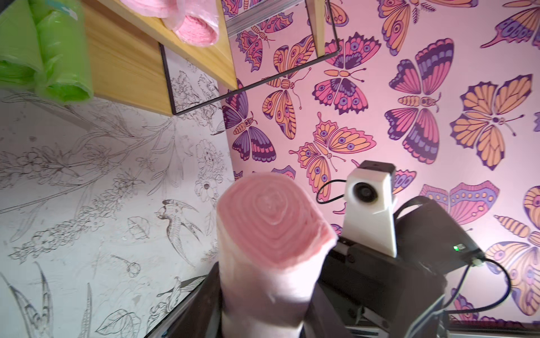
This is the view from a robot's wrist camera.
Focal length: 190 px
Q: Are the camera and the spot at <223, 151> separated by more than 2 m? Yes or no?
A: no
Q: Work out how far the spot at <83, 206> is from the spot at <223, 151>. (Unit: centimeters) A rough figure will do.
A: 42
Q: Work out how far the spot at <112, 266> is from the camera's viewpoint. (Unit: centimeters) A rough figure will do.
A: 27
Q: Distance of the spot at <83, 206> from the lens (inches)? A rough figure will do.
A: 10
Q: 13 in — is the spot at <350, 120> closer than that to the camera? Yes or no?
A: no
